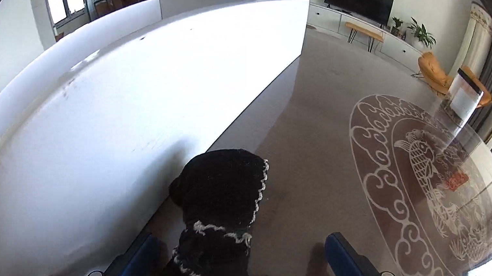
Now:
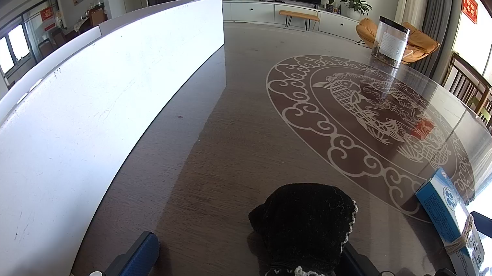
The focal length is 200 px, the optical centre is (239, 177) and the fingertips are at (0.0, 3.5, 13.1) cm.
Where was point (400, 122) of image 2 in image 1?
[458, 208]
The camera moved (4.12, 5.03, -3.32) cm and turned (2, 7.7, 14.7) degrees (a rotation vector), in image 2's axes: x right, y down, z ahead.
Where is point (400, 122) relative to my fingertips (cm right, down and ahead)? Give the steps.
In image 1: (458, 208)
Lens distortion: too large to triangulate
Depth by eye ~ 20.1 cm
Right of the camera ~ 22.0 cm
Down from the camera ~ -7.5 cm
Offset = (right, down, depth) - fingertips = (22.0, -7.5, 20.1) - (0.0, 3.5, 13.1) = (22.0, -11.0, 7.0) cm
Between the fingers? no
